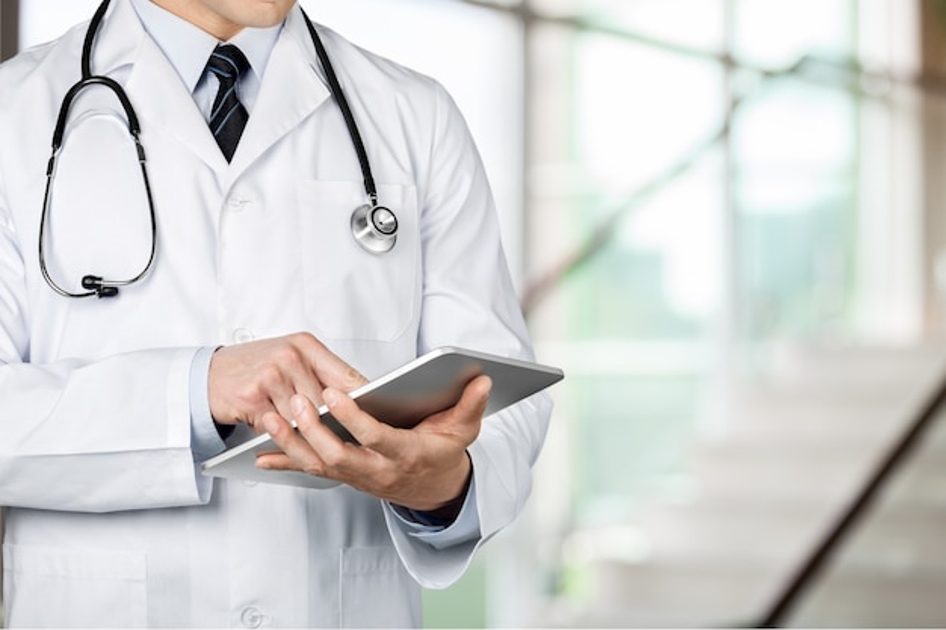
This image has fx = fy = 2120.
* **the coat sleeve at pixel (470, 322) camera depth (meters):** 1.943
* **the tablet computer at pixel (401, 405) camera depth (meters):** 1.693
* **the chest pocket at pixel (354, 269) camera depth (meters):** 1.921
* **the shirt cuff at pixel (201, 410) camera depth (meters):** 1.764
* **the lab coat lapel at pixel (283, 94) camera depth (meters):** 1.937
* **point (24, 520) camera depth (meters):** 1.886
